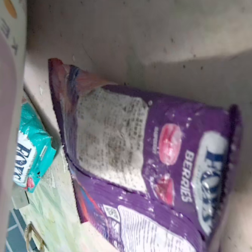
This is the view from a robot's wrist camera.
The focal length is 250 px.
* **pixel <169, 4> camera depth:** 0.125 meters.
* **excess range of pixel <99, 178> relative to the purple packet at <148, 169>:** 0.030 meters.
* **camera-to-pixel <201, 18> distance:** 0.114 meters.
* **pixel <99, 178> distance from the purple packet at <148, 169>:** 0.040 meters.
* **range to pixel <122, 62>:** 0.165 meters.
